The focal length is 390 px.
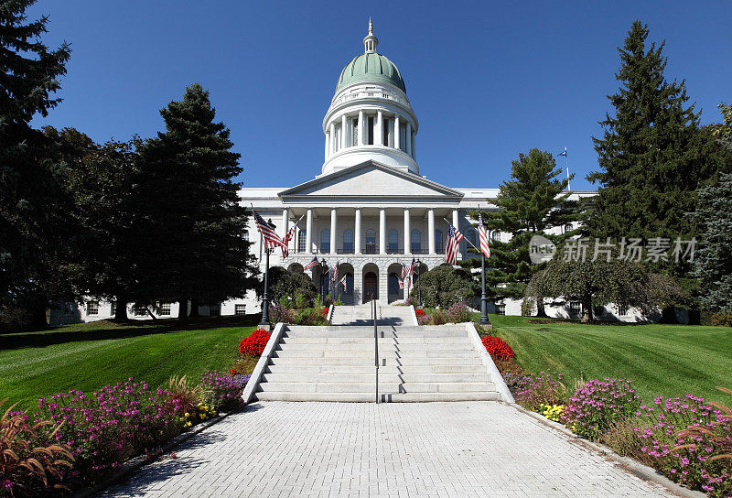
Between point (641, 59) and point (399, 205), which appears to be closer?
point (641, 59)

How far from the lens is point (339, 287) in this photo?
3900cm

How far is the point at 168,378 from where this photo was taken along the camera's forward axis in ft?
33.8

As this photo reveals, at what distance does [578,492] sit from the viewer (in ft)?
15.0

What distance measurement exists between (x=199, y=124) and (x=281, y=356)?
59.4ft

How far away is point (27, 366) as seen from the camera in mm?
10633

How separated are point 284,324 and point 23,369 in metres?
7.11

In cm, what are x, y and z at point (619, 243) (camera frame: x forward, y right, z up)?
(2550, 1663, 33)

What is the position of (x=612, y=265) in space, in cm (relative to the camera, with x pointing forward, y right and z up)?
(2162, 1370, -89)

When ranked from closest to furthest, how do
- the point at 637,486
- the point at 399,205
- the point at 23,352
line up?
the point at 637,486 < the point at 23,352 < the point at 399,205

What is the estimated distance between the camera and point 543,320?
25.7 meters

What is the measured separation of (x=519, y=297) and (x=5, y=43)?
31215mm

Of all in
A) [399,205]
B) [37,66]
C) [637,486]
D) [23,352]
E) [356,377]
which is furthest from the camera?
[399,205]

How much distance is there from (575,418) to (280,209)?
140ft

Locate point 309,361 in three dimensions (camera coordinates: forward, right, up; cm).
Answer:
(1162, -168, -335)

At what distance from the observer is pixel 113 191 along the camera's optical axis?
2200 cm

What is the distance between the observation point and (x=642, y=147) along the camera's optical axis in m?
27.4

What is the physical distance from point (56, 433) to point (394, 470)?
4.29 meters

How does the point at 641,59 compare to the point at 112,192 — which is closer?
the point at 112,192

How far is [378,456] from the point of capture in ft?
18.9

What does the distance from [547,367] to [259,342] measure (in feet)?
29.0

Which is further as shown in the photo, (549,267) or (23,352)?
(549,267)

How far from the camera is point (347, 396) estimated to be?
32.1ft
